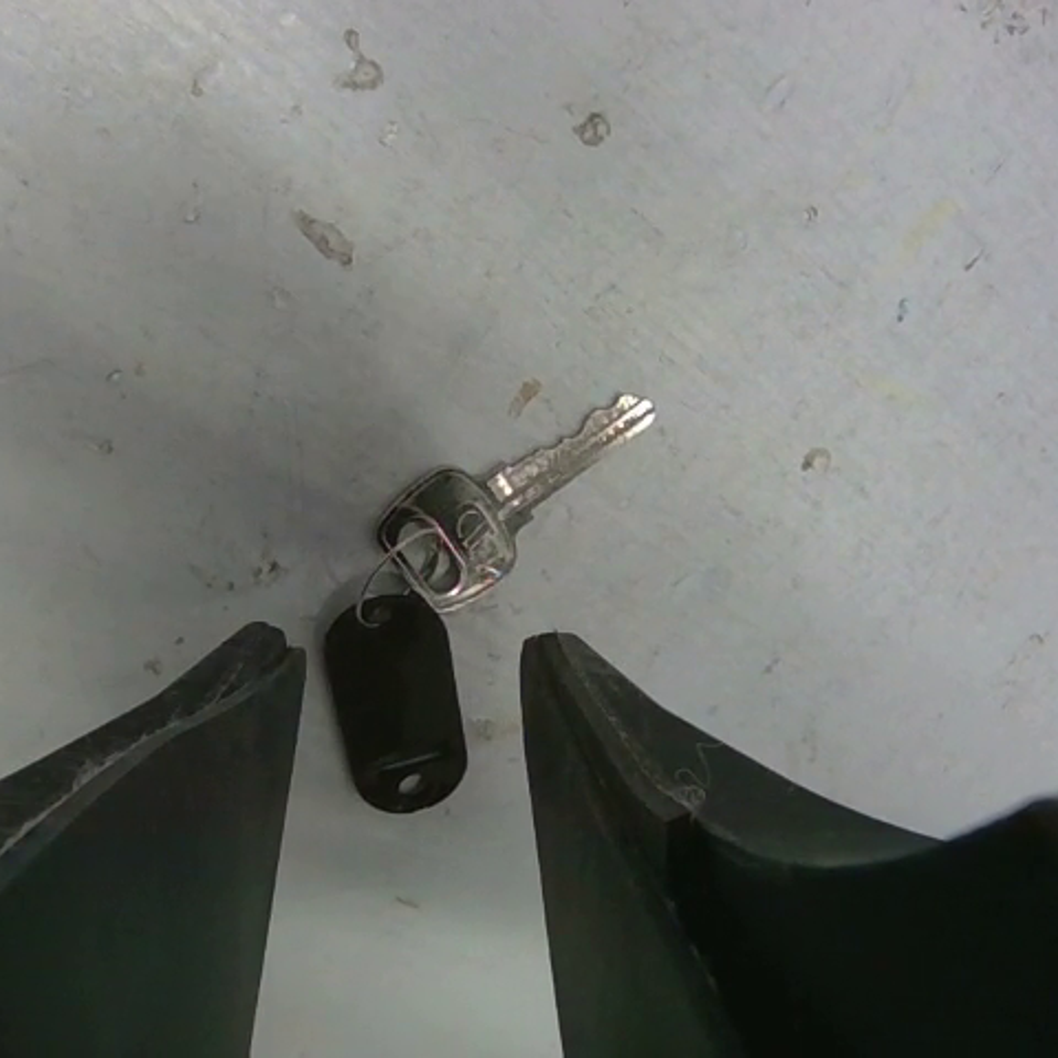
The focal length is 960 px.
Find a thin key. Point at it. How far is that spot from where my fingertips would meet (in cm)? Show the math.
Where the fingertips would meet: at (405, 645), depth ≈ 14.9 cm
Thin key: at (525, 479), depth ≈ 16.6 cm
Forward = object depth - fingertip depth = 16.6 - 14.9 = 1.7 cm
Right of the fingertips ≈ 2.0 cm
Down from the fingertips ≈ -2.7 cm
Total distance = √(forward² + right² + down²) = √(1.7² + 2.0² + (-2.7)²) = 3.8 cm
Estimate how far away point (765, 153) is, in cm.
15.6
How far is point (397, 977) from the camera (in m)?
0.20
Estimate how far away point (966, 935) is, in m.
0.04
